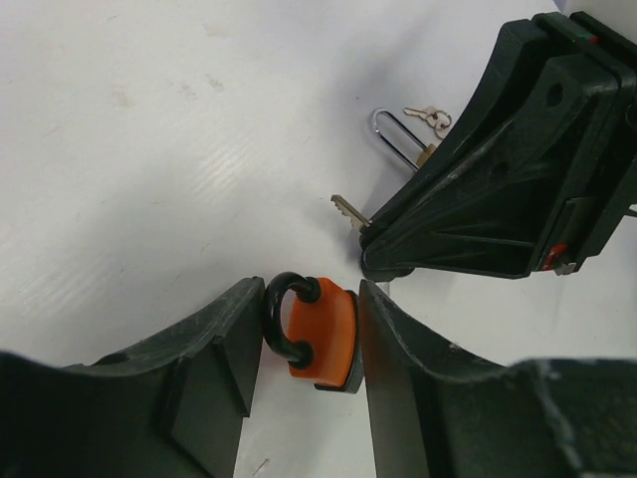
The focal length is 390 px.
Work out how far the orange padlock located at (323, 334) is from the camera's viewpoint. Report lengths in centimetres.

16.3

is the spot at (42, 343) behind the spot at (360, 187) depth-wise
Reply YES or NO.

NO

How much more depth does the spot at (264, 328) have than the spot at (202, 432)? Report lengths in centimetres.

6.6

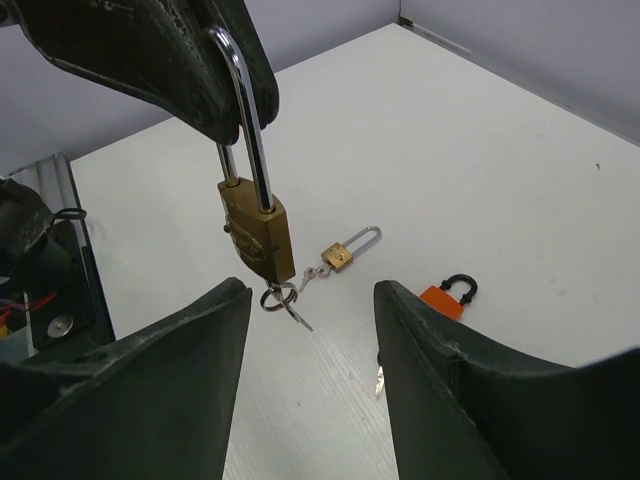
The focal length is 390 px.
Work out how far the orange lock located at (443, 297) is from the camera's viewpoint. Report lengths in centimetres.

40.5

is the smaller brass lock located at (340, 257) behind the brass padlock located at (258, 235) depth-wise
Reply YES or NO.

YES

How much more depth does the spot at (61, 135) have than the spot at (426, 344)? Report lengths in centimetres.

59.1

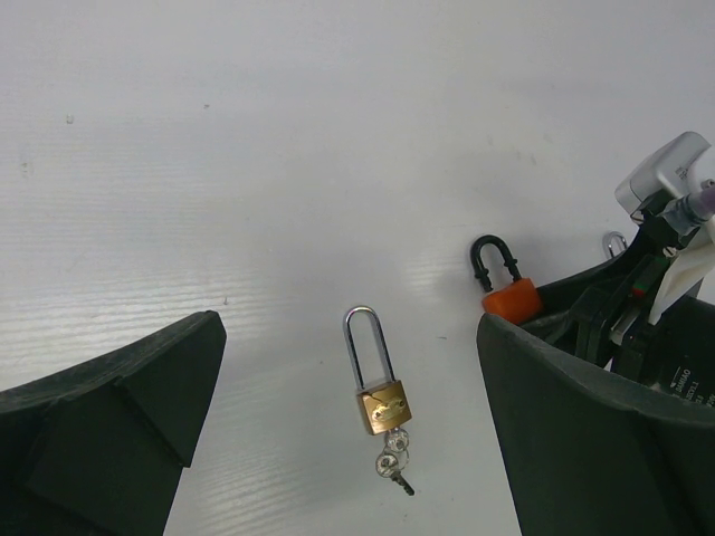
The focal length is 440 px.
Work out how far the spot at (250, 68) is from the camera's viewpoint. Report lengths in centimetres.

29.3

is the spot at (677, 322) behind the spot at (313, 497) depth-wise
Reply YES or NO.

NO

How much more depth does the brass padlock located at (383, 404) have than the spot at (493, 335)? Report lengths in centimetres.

14.5

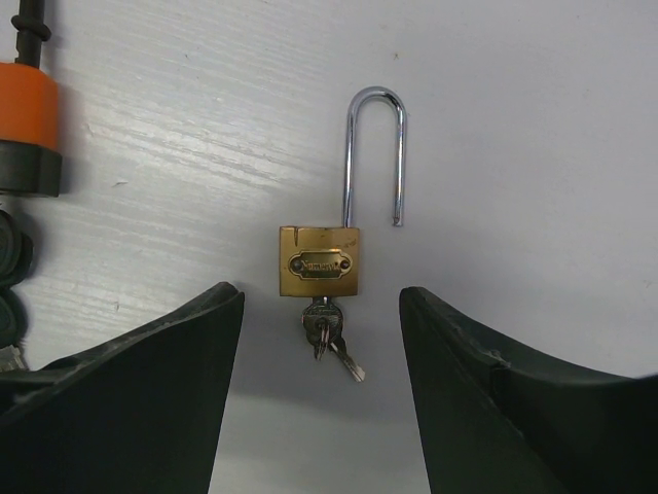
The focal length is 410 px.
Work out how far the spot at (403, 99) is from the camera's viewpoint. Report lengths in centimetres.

15.9

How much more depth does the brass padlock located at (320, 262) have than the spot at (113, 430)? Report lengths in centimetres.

9.0

